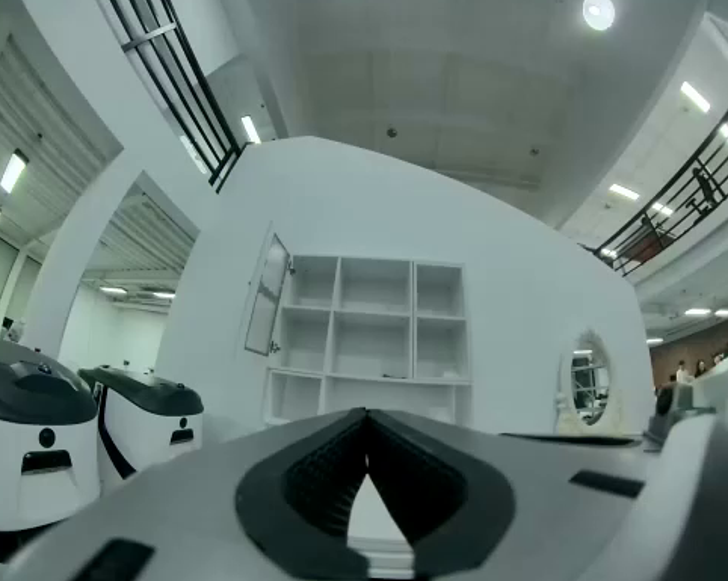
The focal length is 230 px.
Need the farther of the spot at (174, 347) and the spot at (313, 86) from the camera. Answer: It would be the spot at (313, 86).
The narrow cabinet door at pixel (271, 298) and the spot at (319, 329): which of them is farther from the lens? Answer: My answer is the spot at (319, 329).
what is distance of the open-shelved hutch at pixel (367, 335) to the camera
I need it in m. Round it. Answer: Somewhere near 1.3 meters.
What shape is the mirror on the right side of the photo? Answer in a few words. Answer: Oval
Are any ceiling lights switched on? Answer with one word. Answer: Yes
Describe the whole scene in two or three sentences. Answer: A wide-angle view looks past a dark gripper toward a tall white wall inside a large, bright building. A white shelf unit with an open door stands against the wall, with an ornate mirror to its right and white machines with dark tops to the left. Balconies with dark railings are visible higher up, and a few people can be seen at the far right.
Give me the depth of the spot at (206, 314). I need it in m. Round it. Answer: It's roughly 1.5 meters from the lens.
